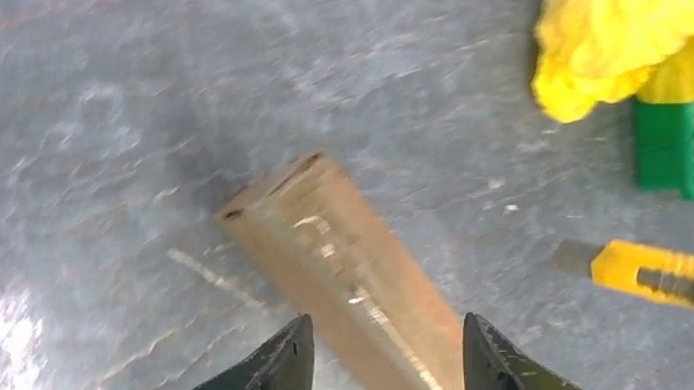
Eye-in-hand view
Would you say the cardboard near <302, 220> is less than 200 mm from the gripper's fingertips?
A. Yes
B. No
A
